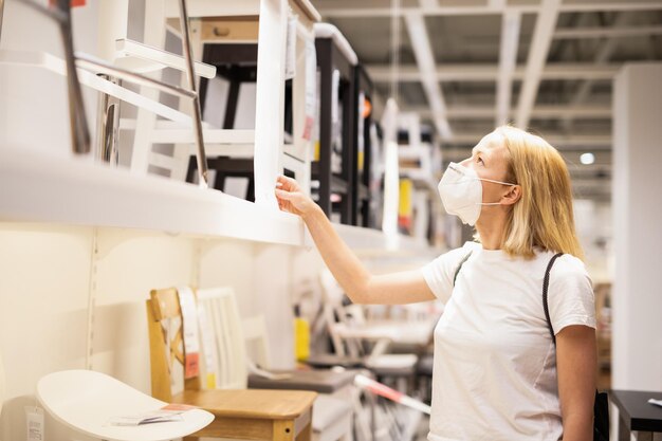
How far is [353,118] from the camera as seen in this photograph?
3.84m

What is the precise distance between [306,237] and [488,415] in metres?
0.75

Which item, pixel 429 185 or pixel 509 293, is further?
pixel 429 185

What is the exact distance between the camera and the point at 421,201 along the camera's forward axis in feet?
24.9

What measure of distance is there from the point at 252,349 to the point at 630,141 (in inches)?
108

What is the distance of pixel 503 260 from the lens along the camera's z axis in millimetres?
1924

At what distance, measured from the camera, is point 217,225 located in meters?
1.51

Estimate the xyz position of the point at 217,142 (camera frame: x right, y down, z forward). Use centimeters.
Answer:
(-35, -24, 235)

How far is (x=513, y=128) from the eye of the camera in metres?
2.03

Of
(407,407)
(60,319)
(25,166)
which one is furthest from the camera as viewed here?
(407,407)

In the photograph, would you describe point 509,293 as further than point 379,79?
No

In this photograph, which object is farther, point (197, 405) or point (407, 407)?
point (407, 407)

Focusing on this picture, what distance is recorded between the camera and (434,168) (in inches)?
293

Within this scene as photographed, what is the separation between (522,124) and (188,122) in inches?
268

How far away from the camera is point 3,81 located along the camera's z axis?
2.15 m

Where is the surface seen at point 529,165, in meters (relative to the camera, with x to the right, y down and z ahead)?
(0.51, -0.14, 1.95)

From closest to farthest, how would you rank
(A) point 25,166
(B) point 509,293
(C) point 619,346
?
(A) point 25,166
(B) point 509,293
(C) point 619,346

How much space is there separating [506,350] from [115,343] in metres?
1.55

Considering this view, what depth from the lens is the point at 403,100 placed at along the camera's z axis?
29.7 ft

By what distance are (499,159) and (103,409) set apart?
1308mm

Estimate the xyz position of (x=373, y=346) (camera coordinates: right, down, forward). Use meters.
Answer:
(0.42, 1.24, 7.40)

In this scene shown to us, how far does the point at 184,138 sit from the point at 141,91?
1.24 ft

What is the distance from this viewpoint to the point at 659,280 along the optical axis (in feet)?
15.7
